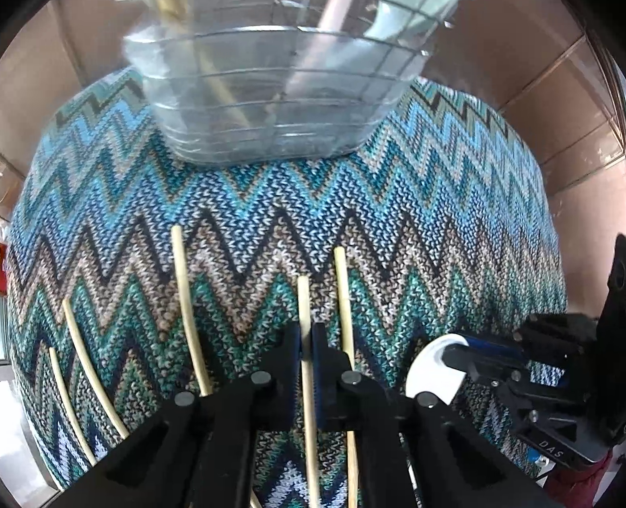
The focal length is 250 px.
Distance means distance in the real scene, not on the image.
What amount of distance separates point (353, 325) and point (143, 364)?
0.121 m

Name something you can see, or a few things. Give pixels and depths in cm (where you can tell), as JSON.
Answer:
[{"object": "zigzag knit cloth", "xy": [430, 218], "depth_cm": 16.2}, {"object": "wire utensil basket", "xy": [278, 94]}]

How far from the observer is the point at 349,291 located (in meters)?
0.136

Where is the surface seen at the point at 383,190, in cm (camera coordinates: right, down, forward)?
(4.7, -4.3, 15.8)

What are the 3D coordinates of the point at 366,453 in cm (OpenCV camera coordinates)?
(1.4, 5.1, 4.7)

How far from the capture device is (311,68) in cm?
7.8

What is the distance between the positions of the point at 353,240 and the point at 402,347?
7.2cm

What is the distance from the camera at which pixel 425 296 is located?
14.7 centimetres

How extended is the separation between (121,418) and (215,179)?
0.520 feet

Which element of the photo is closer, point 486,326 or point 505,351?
point 505,351

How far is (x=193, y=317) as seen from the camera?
0.113m

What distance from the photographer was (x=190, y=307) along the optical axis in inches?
4.45

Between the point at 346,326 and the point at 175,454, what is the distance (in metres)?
0.104

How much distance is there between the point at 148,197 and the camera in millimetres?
122

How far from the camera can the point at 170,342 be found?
108 mm

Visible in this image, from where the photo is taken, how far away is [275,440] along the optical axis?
107 mm

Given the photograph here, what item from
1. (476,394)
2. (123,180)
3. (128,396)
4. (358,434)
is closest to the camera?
(358,434)

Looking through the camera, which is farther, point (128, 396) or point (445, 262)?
point (445, 262)
